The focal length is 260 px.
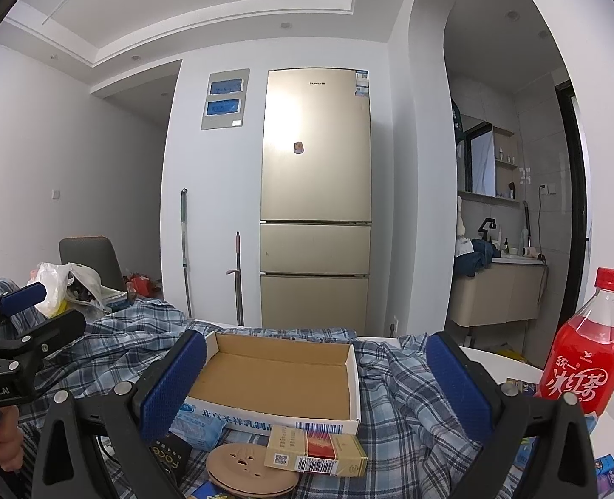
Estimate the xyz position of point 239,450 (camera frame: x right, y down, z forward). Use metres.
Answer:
(-0.065, 0.187, 0.186)

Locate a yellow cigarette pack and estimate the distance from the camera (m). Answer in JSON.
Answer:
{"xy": [315, 449], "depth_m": 0.177}

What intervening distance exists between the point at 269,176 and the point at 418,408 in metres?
1.14

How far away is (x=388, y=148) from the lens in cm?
163.2

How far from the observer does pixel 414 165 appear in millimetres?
1284

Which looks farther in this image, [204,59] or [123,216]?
[123,216]

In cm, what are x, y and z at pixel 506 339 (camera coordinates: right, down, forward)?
(172.8, 77.0, 167.5)

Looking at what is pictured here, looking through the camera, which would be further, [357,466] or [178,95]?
[178,95]

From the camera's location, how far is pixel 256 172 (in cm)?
168.9

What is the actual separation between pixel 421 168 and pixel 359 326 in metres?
0.88

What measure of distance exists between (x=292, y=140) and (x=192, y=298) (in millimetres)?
1348

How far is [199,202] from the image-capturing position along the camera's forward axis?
5.690ft

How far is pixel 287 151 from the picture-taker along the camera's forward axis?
1177mm

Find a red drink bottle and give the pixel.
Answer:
(583, 368)

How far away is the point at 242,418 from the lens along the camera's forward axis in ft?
0.76

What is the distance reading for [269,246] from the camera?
48.51 inches

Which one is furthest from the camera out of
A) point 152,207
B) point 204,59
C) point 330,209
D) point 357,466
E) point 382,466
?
point 152,207

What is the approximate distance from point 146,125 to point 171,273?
2.41m

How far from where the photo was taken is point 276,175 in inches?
46.96

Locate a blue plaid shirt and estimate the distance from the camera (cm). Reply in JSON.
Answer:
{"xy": [400, 398], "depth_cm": 28.2}
